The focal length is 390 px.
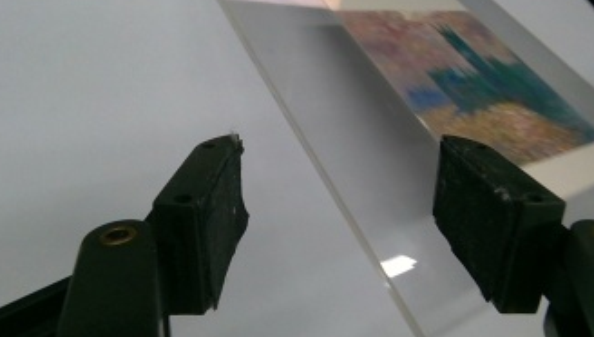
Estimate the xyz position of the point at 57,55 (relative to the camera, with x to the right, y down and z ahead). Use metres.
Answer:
(-0.118, -0.056, 0.197)

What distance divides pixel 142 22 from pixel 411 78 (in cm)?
15.5

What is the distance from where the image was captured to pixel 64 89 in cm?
19.0

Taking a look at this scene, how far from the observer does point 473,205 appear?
0.087 meters

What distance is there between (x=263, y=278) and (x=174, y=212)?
0.114 meters

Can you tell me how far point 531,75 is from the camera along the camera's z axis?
262 mm

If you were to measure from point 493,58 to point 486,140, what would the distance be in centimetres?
9.1

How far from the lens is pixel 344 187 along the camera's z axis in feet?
0.715

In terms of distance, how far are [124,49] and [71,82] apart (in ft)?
0.109

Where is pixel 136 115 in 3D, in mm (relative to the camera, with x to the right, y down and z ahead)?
(-79, -26, 196)

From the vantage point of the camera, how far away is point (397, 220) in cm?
22.0

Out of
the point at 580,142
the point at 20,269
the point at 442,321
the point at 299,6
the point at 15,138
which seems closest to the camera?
the point at 20,269

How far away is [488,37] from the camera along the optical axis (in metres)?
0.280

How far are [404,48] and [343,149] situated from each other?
0.074 meters

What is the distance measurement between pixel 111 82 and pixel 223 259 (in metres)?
0.150

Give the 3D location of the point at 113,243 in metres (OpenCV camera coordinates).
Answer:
(-0.032, 0.013, 0.070)

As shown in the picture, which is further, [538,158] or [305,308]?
[538,158]

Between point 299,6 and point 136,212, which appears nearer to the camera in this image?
point 136,212

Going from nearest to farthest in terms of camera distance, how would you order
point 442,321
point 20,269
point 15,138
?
point 20,269, point 15,138, point 442,321

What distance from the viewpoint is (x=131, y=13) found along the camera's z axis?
0.224m

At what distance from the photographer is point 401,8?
0.270 m

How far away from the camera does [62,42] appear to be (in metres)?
0.201

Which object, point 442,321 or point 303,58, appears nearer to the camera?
point 442,321
